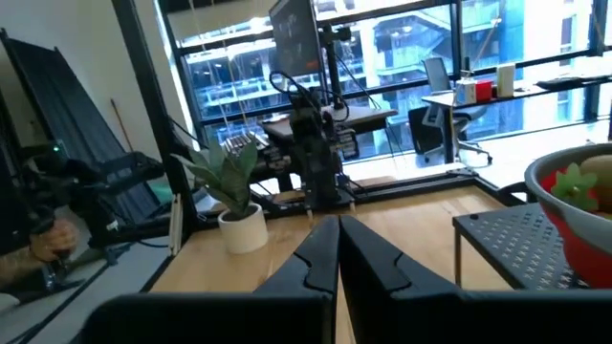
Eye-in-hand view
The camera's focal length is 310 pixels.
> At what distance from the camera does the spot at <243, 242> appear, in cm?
64.7
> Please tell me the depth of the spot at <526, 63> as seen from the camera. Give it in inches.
133.1
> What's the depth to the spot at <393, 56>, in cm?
348.9
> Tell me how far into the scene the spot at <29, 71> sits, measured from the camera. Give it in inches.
104.0
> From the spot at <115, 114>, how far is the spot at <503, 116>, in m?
4.324
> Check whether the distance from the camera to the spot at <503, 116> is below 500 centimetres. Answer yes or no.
yes
